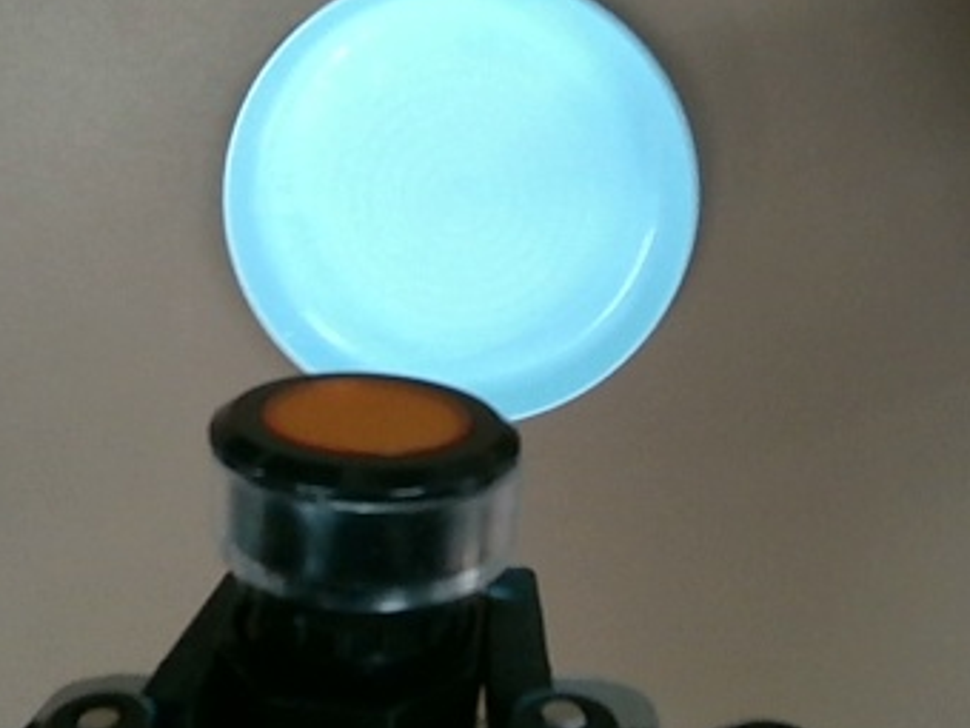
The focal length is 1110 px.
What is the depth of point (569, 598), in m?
0.502
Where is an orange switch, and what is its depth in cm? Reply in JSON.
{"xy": [363, 472], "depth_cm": 11.9}
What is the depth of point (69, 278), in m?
0.465
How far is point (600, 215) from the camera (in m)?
0.444
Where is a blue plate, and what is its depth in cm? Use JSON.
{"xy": [460, 192], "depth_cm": 44.5}
